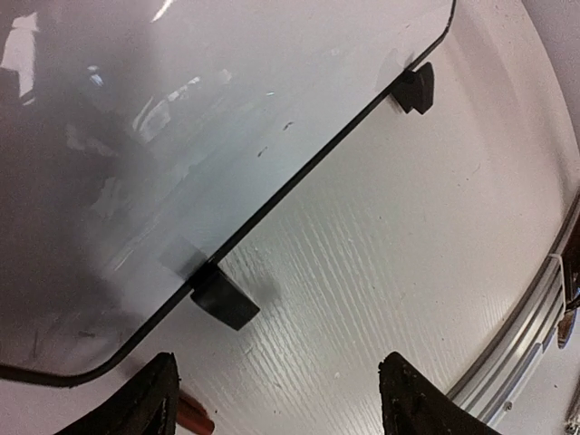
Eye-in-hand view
From the camera, how far is the surface at [199, 344]?
1. 2.4 inches 2. 5.1 inches 3. 0.5 inches 4. 1.1 inches
-> 2
Is it more than 24 inches from the camera to the surface at [490, 34]?
1. No 2. Yes
-> 1
I want to know how far the surface at [356, 381] is from the surface at [321, 326].
1. 1.3 inches 2. 1.9 inches
-> 2
How far is the surface at [321, 326] from where the picture was taken?
1. 6.0 inches 2. 3.1 inches
-> 1
Looking at this photo, what's the depth of the surface at [333, 391]?
1. 22.3 inches 2. 11.6 inches 3. 6.1 inches 4. 42.8 inches
-> 3
